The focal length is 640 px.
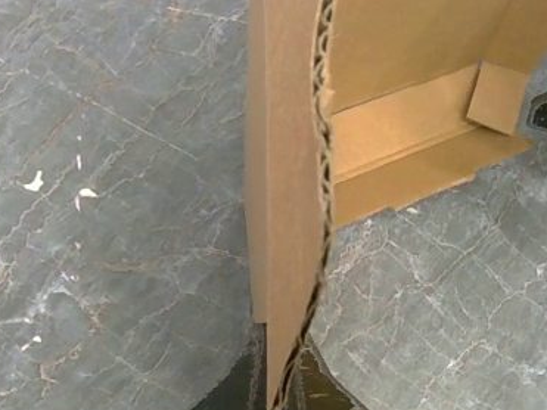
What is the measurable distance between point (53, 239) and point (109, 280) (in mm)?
33

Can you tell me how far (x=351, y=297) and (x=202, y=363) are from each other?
0.075 metres

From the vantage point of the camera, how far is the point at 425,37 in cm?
29.9

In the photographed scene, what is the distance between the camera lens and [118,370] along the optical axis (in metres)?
0.272

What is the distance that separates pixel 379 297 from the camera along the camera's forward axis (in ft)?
0.973

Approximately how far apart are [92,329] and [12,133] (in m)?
0.107

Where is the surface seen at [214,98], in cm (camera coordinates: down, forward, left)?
(-5.4, 33.4, 3.0)

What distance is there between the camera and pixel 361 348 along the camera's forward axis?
0.286m

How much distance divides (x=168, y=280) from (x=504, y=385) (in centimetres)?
16.2

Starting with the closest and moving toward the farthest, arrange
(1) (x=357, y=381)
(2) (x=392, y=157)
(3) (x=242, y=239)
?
(1) (x=357, y=381)
(3) (x=242, y=239)
(2) (x=392, y=157)

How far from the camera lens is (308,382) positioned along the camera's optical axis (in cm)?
10.4

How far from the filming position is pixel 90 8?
35.0cm

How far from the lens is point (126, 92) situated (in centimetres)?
33.1

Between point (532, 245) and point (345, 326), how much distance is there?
4.19 inches

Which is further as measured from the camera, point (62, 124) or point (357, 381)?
point (62, 124)

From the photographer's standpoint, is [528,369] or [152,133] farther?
[152,133]

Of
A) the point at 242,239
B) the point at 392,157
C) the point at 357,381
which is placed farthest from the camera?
the point at 392,157

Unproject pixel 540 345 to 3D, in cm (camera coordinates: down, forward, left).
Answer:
(6.7, 29.4, -12.6)

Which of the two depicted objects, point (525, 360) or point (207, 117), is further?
point (207, 117)

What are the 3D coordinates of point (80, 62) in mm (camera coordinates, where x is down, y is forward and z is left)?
(-72, 336, 99)

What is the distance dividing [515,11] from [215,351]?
0.690 feet

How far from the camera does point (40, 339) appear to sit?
275 millimetres

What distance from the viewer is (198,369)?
276 millimetres
